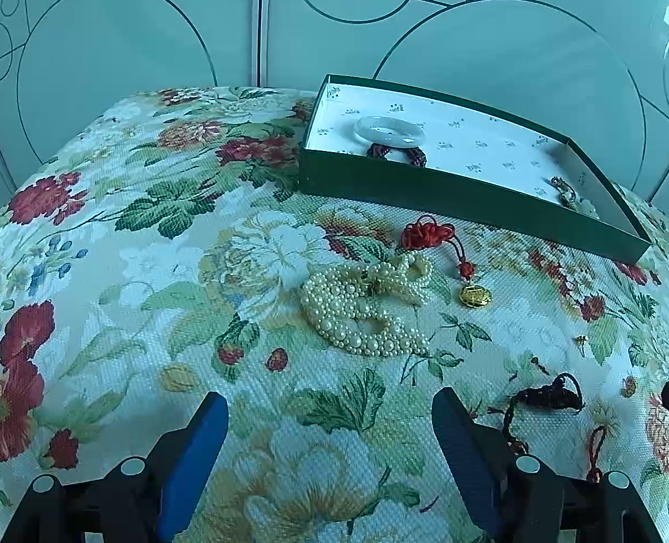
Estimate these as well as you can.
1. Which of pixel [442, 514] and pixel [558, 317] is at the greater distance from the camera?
That's pixel [558, 317].
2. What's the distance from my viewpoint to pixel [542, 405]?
The camera is 14.3 centimetres from pixel [542, 405].
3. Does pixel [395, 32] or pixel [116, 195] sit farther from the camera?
Pixel [395, 32] is the more distant one.
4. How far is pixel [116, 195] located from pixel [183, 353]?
approx 16.3 centimetres
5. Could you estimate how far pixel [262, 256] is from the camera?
Pixel [262, 256] sits about 19.5 centimetres away.
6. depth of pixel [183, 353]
I'd estimate 14.9 centimetres.
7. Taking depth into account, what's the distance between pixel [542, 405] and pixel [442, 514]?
That's roughly 7.8 centimetres.
